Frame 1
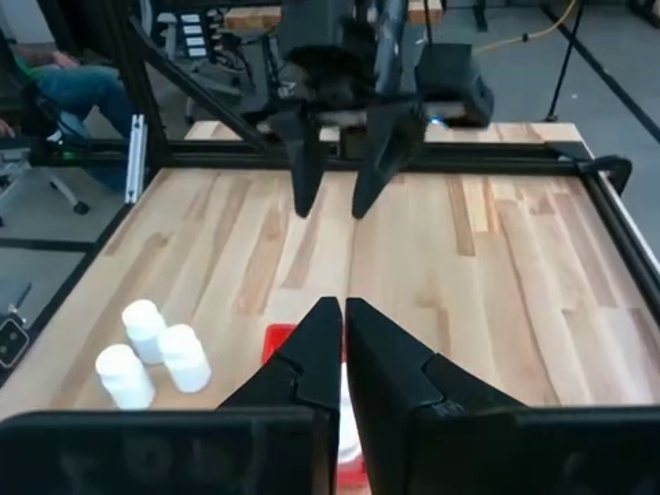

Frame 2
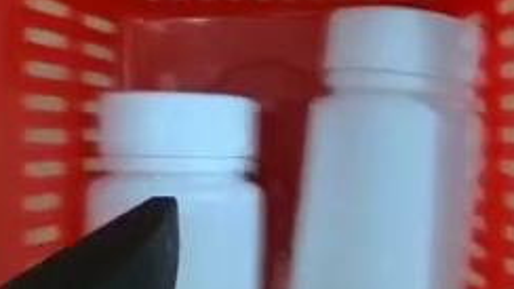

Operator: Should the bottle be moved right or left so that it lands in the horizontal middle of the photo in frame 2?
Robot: left
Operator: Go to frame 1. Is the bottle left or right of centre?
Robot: left
